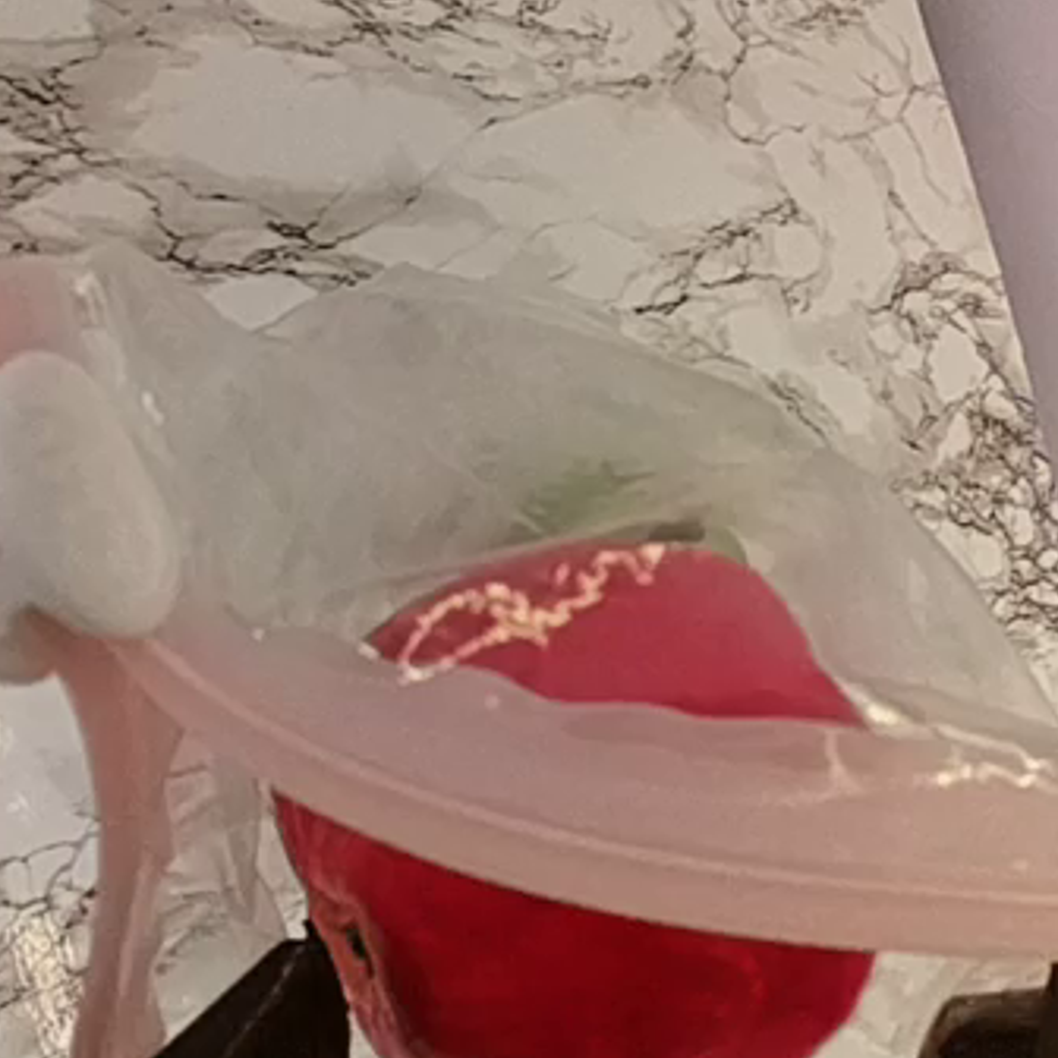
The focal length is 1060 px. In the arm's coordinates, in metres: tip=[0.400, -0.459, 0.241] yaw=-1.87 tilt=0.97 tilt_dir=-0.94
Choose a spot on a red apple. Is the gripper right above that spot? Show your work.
Red apple: at (552, 1031)
Spot straight below the gripper: (685, 997)
Gap right in the picture ≈ -0.011 m
Gap up in the picture ≈ -0.004 m
Picture right, in the arm's axes = (cos(yaw), sin(yaw)) = (cos(-1.87), sin(-1.87)) = (-0.295, -0.956)
Picture up, in the arm's axes = (-sin(yaw), cos(yaw)) = (0.956, -0.295)
Move = gap right × picture right + gap up × picture up = -0.011 × (-0.295, -0.956) + (-0.004) × (0.956, -0.295) = (-0.001, 0.012) m
Target = tip + move = (0.400, -0.459) + (-0.001, 0.012) = (0.399, -0.447) m
Distance to move = √((-0.001)² + 0.012²) = 0.012 m
Lined up (within 0.02 m)? 0.012 < 0.02, so yes
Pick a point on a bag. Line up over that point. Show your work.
Bag: at (215, 464)
Spot straight below the gripper: (685, 997)
Gap right in the picture ≈ 0.011 m (measured parallel to the ground, though from here the point appears left of the landing spot)
Gap up in the picture ≈ 0.104 m
Picture right, in the arm's axes = (cos(yaw), sin(yaw)) = (cos(-1.87), sin(-1.87)) = (-0.295, -0.956)
Picture up, in the arm's axes = (-sin(yaw), cos(yaw)) = (0.956, -0.295)
Move = gap right × picture right + gap up × picture up = 0.011 × (-0.295, -0.956) + 0.104 × (0.956, -0.295) = (0.096, -0.041) m
Target = tip + move = (0.400, -0.459) + (0.096, -0.041) = (0.496, -0.500) m
Distance to move = √(0.096² + (-0.041)²) = 0.104 m
Already lined up (within 0.02 m)? 0.104 ≥ 0.02, so no
